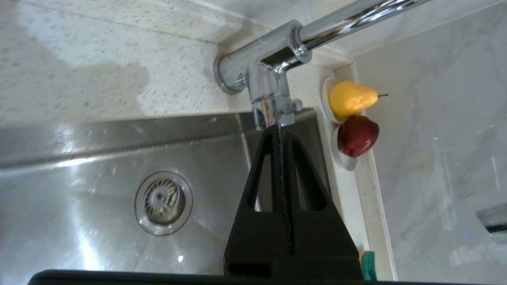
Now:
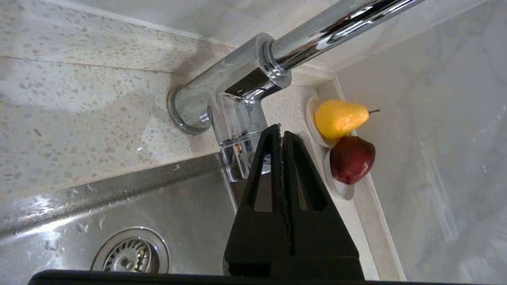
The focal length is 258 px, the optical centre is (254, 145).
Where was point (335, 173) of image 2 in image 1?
[340, 146]
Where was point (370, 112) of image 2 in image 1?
[380, 96]
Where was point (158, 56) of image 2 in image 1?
[212, 30]
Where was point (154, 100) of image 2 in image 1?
[205, 63]
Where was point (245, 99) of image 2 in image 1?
[275, 69]
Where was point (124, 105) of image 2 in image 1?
[185, 65]
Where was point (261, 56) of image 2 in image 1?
[291, 37]
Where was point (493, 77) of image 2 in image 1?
[494, 74]
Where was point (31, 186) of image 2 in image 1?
[132, 111]
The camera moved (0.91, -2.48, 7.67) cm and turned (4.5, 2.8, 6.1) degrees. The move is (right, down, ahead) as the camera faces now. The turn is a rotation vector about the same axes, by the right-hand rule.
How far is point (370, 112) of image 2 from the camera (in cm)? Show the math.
Match in image 1: (380, 96)
Lens distortion: small
With the camera's turn undone = (380, 96) rotated by (-4.5, -2.8, -6.1) degrees = (359, 106)
Shift in x = 359 - 370 = -11 px
Pixels from centre = 359 - 254 = 105 px
Depth = (focal length * move right - pixels from centre * move ahead) / shift = (258 * 0.91 - 105 * 7.67) / (-11) = (234.78 - 805.35) / (-11) = -570.57 / (-11) = 51.9 cm
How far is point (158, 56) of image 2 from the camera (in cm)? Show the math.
Match in image 1: (212, 30)
Lens distortion: small
With the camera's turn undone = (212, 30) rotated by (-4.5, -2.8, -6.1) degrees = (190, 58)
Shift in x = 190 - 158 = 32 px
Pixels from centre = 190 - 254 = -64 px
Depth = (focal length * move right - pixels from centre * move ahead) / shift = (258 * 0.91 - (-64) * 7.67) / 32 = (234.78 - (-490.88)) / 32 = 725.66 / 32 = 22.7 cm
